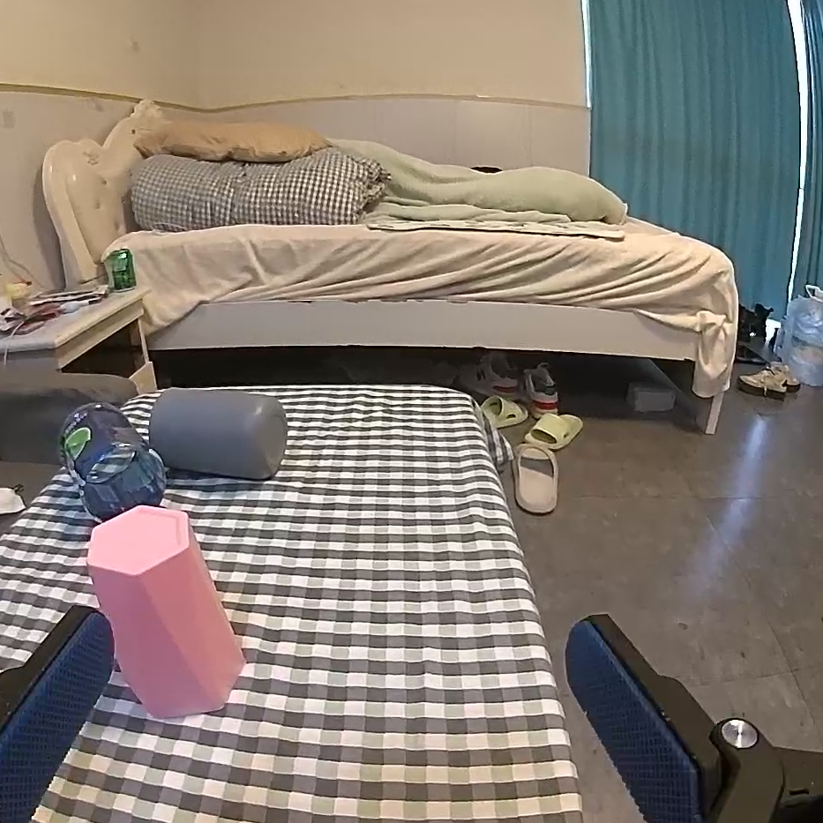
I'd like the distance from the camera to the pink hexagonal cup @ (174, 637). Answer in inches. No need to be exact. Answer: 9 in
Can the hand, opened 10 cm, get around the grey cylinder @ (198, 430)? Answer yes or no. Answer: yes
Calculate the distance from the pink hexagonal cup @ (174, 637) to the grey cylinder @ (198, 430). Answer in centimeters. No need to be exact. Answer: 23 cm
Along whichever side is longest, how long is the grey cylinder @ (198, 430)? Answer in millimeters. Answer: 115 mm
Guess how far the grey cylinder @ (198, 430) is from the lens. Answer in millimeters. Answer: 426 mm
